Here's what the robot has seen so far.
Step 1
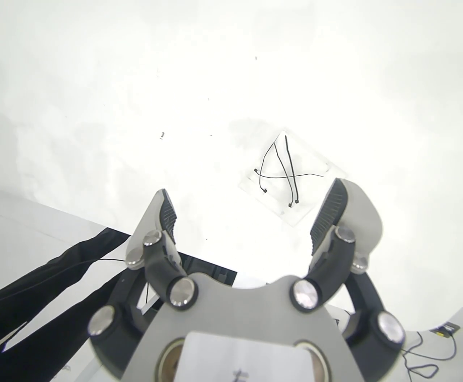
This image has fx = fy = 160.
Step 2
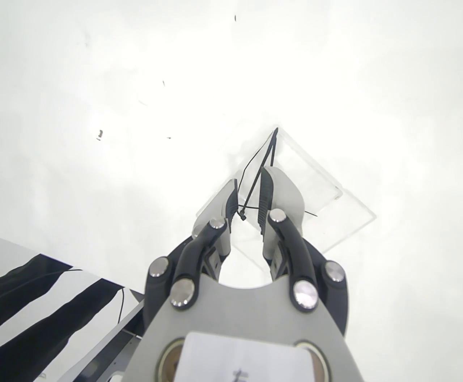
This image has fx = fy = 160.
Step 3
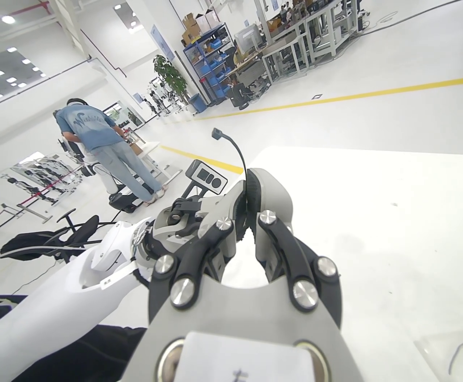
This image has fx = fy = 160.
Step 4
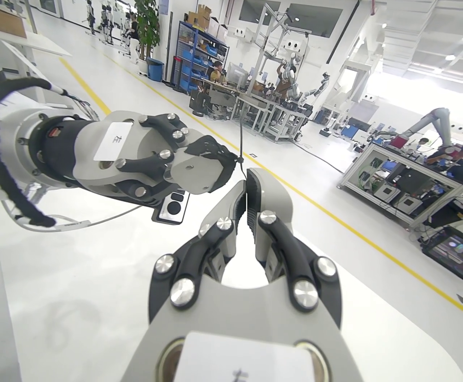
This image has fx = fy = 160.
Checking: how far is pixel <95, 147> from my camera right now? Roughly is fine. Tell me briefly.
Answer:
Around 13 cm.
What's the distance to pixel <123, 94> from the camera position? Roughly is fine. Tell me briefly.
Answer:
Depth: 304 cm.
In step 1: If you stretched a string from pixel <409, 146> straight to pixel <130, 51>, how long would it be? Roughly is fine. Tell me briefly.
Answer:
About 38 cm.
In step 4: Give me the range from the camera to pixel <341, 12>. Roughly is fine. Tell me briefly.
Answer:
Depth: 452 cm.
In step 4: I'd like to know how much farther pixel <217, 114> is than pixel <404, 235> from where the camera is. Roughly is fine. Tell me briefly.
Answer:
157 cm, approximately.
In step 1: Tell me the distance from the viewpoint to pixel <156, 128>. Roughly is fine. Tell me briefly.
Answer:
Roughly 24 cm from the viewpoint.
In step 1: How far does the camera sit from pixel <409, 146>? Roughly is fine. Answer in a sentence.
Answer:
That's 20 cm.
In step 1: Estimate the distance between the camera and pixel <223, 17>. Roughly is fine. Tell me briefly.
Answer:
Roughly 19 cm from the viewpoint.
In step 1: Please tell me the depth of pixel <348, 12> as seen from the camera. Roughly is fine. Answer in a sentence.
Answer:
It's 17 cm away.
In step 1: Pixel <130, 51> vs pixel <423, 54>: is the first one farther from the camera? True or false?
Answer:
True
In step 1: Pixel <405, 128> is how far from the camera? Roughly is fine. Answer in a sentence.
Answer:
I'd say 19 cm.
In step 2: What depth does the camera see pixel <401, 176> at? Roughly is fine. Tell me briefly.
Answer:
Maybe 14 cm.
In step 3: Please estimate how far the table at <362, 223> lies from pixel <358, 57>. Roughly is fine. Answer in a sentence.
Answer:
It comes to 356 cm.
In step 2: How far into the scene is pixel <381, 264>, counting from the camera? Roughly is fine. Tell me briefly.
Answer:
About 16 cm.
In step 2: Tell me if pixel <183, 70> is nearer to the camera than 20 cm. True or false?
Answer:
True
